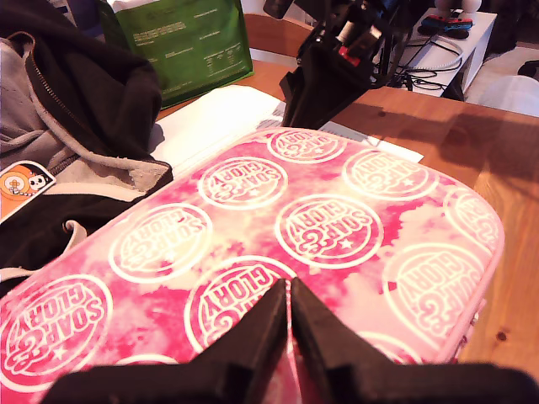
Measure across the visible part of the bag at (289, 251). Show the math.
Actual size ≈ 23.8 cm
Edge pixels: (32, 276), (503, 231)
Size in the image = √((503 − 32)² + (276 − 231)²) = 473 px
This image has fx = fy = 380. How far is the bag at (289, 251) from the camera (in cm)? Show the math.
Depth = focal length × actual size ÷ size in the image = 380 × 23.8 ÷ 473 = 19.1 cm
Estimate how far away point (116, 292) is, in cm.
17.9
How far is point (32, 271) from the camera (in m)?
0.284
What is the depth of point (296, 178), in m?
0.233
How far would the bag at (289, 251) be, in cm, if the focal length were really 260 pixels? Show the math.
Depth = focal length × actual size ÷ size in the image = 260 × 23.8 ÷ 473 = 13.1 cm
